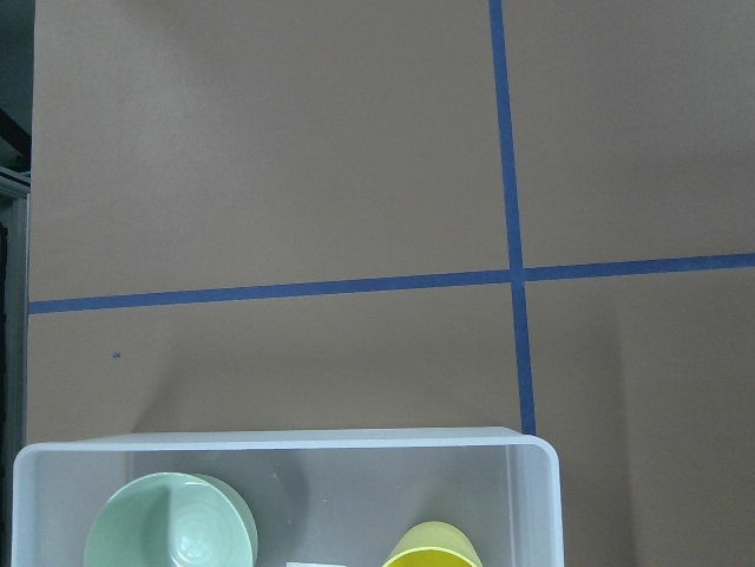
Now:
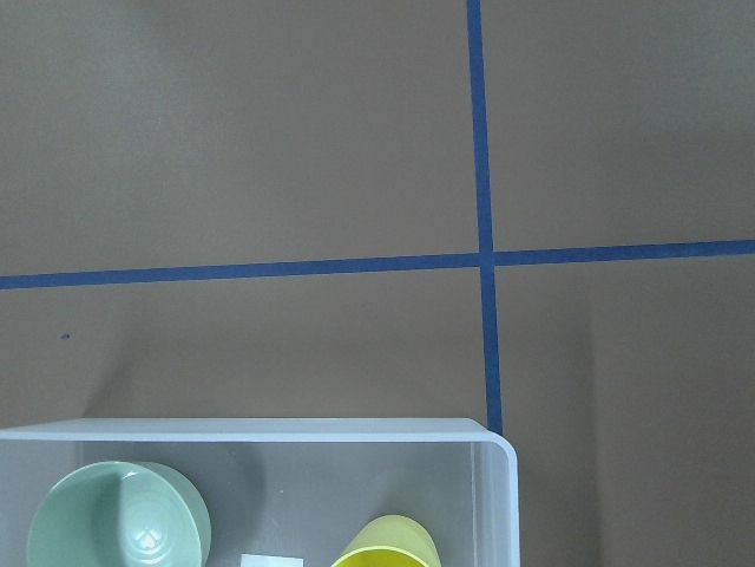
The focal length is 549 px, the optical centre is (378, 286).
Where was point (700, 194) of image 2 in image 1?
[717, 210]
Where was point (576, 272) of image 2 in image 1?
[602, 285]
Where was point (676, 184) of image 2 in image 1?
[695, 201]
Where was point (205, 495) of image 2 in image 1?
[252, 505]
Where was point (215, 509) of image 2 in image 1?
[261, 519]
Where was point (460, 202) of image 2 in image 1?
[490, 221]
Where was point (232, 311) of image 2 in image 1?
[275, 328]
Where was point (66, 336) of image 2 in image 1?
[116, 354]
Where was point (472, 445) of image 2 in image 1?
[508, 449]
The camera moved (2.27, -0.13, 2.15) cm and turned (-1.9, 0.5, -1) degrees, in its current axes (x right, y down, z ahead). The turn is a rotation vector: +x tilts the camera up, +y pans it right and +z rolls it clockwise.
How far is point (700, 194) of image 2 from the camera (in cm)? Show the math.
Match in image 1: (717, 210)
Lens distortion: small
With the camera's turn undone = (717, 210) rotated by (1.9, -0.5, 1) degrees = (714, 198)
Disparity in x = 714 - 700 = 14 px
Pixels from centre = 714 - 378 = 336 px
Depth = (focal length × move right - pixels from centre × move ahead) / disparity = (549 × 2.27 - 336 × 2.15) / 14 = (1246.23 - 722.4) / 14 = 523.83 / 14 = 37.4 cm
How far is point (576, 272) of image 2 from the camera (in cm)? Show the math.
Match in image 1: (602, 285)
Lens distortion: small
With the camera's turn undone = (602, 285) rotated by (1.9, -0.5, 1) degrees = (597, 271)
Disparity in x = 597 - 576 = 21 px
Pixels from centre = 597 - 378 = 219 px
Depth = (focal length × move right - pixels from centre × move ahead) / disparity = (549 × 2.27 - 219 × 2.15) / 21 = (1246.23 - 470.85) / 21 = 775.38 / 21 = 36.9 cm
